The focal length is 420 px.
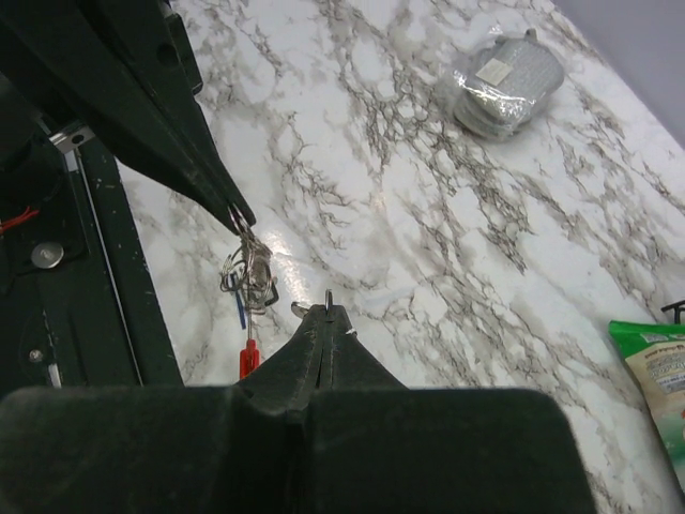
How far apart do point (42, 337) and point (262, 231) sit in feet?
0.765

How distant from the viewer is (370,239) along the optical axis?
1.552ft

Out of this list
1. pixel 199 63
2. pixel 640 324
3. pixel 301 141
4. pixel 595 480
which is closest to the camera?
pixel 595 480

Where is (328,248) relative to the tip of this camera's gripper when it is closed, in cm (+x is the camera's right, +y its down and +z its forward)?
(-1.3, -3.1, 31.5)

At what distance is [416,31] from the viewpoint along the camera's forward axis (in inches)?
24.24

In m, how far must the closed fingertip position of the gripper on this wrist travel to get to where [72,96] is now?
0.125

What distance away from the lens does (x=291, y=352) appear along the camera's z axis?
0.100 meters

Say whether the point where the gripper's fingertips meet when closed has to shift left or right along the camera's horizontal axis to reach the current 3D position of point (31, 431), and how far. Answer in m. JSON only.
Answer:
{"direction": "left", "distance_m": 0.018}

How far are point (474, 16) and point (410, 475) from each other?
753 millimetres

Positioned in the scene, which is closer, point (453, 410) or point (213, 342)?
point (453, 410)

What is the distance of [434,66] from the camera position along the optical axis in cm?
59.0

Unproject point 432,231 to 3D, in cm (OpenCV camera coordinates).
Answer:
(10.1, -3.2, 48.5)

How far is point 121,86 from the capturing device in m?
0.156

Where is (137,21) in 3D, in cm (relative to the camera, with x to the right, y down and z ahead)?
(-7.5, -8.6, 15.0)

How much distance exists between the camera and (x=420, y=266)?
466 mm

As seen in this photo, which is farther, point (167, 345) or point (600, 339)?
point (600, 339)

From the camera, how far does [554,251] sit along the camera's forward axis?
19.37 inches

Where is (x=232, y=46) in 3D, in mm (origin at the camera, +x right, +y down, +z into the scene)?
(-153, -289, 567)

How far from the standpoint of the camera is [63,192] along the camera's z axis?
451mm

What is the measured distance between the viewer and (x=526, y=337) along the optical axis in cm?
44.6

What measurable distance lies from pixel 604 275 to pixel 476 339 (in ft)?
0.599

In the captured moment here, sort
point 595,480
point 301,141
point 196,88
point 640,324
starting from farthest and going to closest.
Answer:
point 301,141 → point 640,324 → point 595,480 → point 196,88

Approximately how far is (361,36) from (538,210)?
1.140ft

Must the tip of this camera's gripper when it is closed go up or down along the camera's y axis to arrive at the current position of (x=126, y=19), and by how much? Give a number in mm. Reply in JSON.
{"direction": "up", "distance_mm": 105}

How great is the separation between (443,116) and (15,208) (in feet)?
1.673

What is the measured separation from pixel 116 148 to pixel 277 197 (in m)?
0.288

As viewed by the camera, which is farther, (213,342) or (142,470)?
(213,342)
